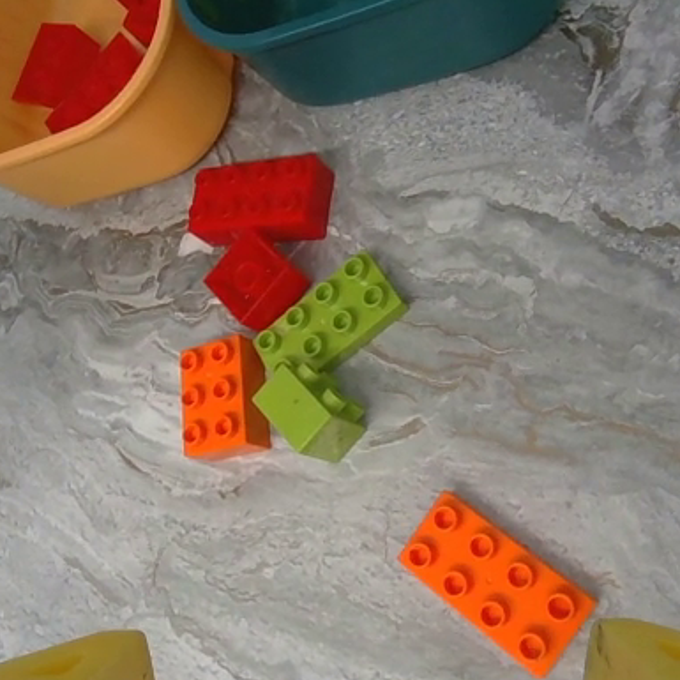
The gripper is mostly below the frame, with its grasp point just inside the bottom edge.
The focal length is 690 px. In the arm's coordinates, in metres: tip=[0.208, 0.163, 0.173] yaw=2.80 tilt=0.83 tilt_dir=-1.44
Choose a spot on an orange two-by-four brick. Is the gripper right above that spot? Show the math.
Orange two-by-four brick: pixel (497, 583)
Going straight down, the gripper lands at: (572, 616)
Offset right in the image ≈ -0.025 m
Offset up in the image ≈ 0.010 m
Image right, in the arm's axes = (cos(yaw), sin(yaw)) = (cos(2.80), sin(2.80)) = (-0.942, 0.335)
Image up, in the arm's axes = (-sin(yaw), cos(yaw)) = (-0.335, -0.942)
Move = offset right · image right + offset up · image up = -0.025 · (-0.942, 0.335) + 0.010 · (-0.335, -0.942) = (0.020, -0.018) m
Target = tip + move = (0.208, 0.163) + (0.020, -0.018) = (0.228, 0.145) m
Length of the move = √(0.020² + (-0.018)²) = 0.027 m
Lined up (within 0.02 m)? 0.027 ≥ 0.02, so no
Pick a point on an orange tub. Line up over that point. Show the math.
Orange tub: pixel (23, 158)
Going straight down, the gripper lands at: (572, 616)
Offset right in the image ≈ -0.208 m
Offset up in the image ≈ 0.198 m
Image right, in the arm's axes = (cos(yaw), sin(yaw)) = (cos(2.80), sin(2.80)) = (-0.942, 0.335)
Image up, in the arm's axes = (-sin(yaw), cos(yaw)) = (-0.335, -0.942)
Move = offset right · image right + offset up · image up = -0.208 · (-0.942, 0.335) + 0.198 · (-0.335, -0.942) = (0.130, -0.256) m
Target = tip + move = (0.208, 0.163) + (0.130, -0.256) = (0.338, -0.093) m
Length of the move = √(0.130² + (-0.256)²) = 0.287 m
Already lined up (within 0.02 m)? 0.287 ≥ 0.02, so no
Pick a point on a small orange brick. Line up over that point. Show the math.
Small orange brick: pixel (223, 392)
Going straight down, the gripper lands at: (572, 616)
Offset right in the image ≈ -0.131 m
Offset up in the image ≈ 0.089 m
Image right, in the arm's axes = (cos(yaw), sin(yaw)) = (cos(2.80), sin(2.80)) = (-0.942, 0.335)
Image up, in the arm's axes = (-sin(yaw), cos(yaw)) = (-0.335, -0.942)
Move = offset right · image right + offset up · image up = -0.131 · (-0.942, 0.335) + 0.089 · (-0.335, -0.942) = (0.094, -0.128) m
Target = tip + move = (0.208, 0.163) + (0.094, -0.128) = (0.302, 0.035) m
Length of the move = √(0.094² + (-0.128)²) = 0.159 m
Already lined up (within 0.02 m)? 0.159 ≥ 0.02, so no
